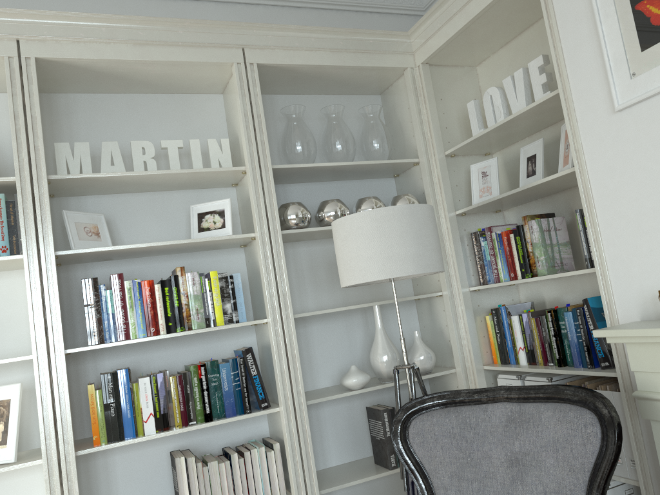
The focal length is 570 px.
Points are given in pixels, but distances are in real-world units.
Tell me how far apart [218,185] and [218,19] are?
965mm

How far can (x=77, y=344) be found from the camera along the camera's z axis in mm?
2649

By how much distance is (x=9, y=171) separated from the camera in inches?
105

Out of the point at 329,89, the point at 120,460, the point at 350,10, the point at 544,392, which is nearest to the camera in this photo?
the point at 544,392

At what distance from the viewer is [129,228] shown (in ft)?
9.24

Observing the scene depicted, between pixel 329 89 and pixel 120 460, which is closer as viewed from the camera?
pixel 120 460

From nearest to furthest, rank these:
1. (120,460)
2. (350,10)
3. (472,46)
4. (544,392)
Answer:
(544,392) < (120,460) < (472,46) < (350,10)

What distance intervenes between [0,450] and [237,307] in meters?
1.10

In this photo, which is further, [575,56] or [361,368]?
[361,368]

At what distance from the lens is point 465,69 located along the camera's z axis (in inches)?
128

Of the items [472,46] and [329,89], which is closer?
[472,46]

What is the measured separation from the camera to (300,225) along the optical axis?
9.20ft

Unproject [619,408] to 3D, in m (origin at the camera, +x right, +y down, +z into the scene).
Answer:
(1.11, 0.62, 2.20)

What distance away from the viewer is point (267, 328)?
2759 mm

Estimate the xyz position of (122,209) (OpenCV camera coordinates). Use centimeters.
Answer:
(-102, -19, 282)

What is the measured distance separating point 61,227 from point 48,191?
0.39m

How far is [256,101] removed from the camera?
109 inches

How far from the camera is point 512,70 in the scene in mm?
3009

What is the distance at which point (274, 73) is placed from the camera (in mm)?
2945

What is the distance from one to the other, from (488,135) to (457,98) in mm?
486

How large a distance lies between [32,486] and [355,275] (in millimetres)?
1707

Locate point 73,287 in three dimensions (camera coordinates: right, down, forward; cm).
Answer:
(-120, 19, 268)

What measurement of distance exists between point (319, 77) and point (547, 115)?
1.19 meters
